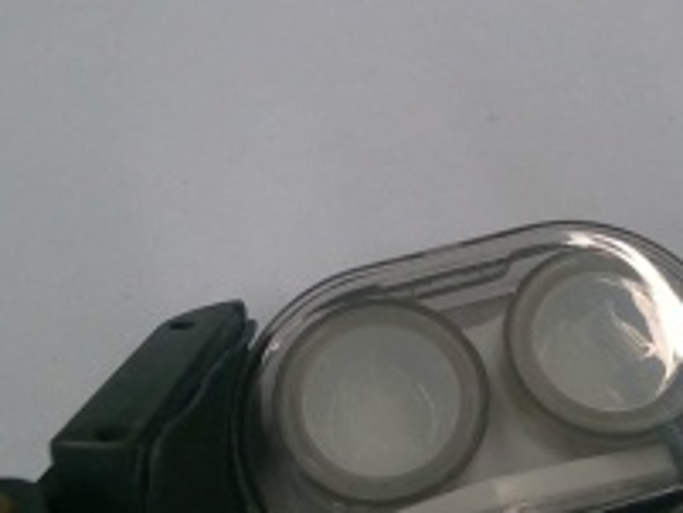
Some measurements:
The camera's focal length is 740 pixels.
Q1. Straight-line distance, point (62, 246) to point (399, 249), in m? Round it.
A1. I get 0.05 meters.

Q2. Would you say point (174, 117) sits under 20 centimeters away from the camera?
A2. yes

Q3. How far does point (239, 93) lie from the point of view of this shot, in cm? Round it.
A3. About 13 centimeters from the camera.

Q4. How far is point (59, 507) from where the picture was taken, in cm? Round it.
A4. 6 centimeters, roughly.

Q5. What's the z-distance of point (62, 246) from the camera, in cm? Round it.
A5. The depth is 12 centimeters.

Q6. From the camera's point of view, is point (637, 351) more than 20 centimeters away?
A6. no

